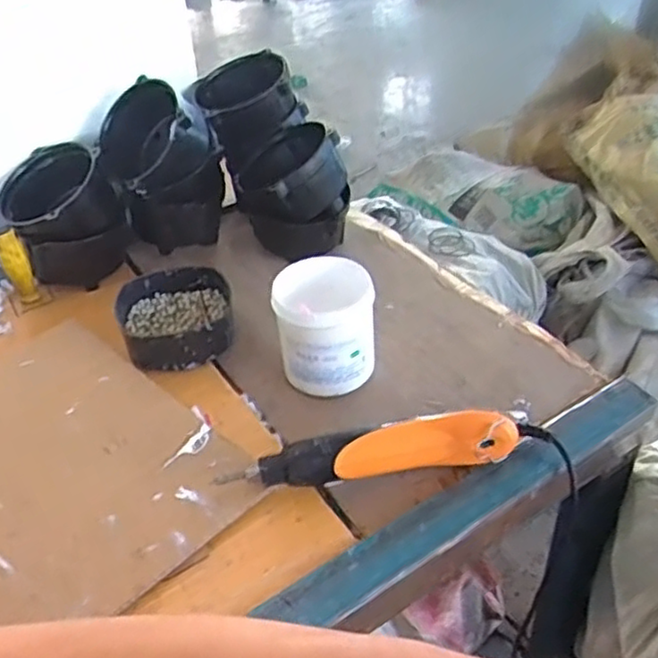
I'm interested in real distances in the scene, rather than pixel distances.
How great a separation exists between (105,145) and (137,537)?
1.574ft

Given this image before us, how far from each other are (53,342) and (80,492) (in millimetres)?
214

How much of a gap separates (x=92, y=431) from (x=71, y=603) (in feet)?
0.571

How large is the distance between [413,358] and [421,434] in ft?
0.497

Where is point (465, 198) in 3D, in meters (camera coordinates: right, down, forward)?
(0.429, -0.409, 2.181)

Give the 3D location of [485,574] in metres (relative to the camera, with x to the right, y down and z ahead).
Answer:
(0.262, 0.412, 1.164)

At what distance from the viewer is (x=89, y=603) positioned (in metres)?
0.514

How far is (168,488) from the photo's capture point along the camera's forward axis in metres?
0.589

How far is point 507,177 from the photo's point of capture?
2.227 meters

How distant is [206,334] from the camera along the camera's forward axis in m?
0.701

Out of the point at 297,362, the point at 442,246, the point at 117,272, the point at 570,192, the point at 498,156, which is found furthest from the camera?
the point at 498,156

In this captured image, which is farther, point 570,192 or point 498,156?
point 498,156

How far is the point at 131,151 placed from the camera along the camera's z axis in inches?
34.48

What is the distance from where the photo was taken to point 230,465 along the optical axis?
0.593 meters

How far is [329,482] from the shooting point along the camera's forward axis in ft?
1.943

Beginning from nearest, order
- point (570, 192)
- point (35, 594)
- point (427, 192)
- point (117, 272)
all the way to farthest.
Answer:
point (35, 594) < point (117, 272) < point (570, 192) < point (427, 192)

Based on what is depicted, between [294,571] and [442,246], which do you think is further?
[442,246]

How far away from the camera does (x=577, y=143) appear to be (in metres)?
2.047

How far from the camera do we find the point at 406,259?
862 mm

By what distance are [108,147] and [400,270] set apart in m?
0.380

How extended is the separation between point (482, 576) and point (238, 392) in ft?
2.180

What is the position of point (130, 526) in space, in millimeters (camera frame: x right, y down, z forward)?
(-161, 160, 565)

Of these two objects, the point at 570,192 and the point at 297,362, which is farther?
the point at 570,192
